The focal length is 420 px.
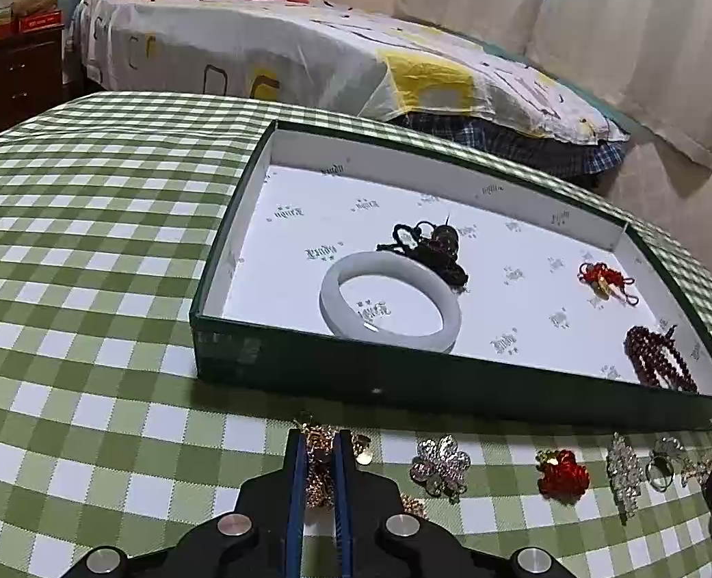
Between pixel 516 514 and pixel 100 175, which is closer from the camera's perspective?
pixel 516 514

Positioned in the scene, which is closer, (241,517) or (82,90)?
(241,517)

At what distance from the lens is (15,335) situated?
0.14m

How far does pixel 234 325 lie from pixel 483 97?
70.1 centimetres

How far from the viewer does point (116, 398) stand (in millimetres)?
134

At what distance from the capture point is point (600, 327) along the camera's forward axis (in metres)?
0.25

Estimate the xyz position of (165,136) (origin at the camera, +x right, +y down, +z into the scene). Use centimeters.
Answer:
(-16.0, -13.7, 32.2)

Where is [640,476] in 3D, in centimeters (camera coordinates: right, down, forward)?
(13.7, 8.2, 15.1)

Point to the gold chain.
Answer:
(321, 477)

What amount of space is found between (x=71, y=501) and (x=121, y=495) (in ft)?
0.06

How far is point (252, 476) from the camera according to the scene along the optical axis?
0.13 meters

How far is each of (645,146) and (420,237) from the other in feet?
5.63

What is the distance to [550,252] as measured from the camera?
0.31 metres

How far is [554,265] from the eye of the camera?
0.977 ft

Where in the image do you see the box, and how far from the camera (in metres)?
[457, 388], 0.154 metres

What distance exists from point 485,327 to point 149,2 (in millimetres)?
1628

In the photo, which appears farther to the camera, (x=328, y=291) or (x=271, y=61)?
(x=271, y=61)

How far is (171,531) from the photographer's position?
0.344 ft

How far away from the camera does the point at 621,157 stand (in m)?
1.34
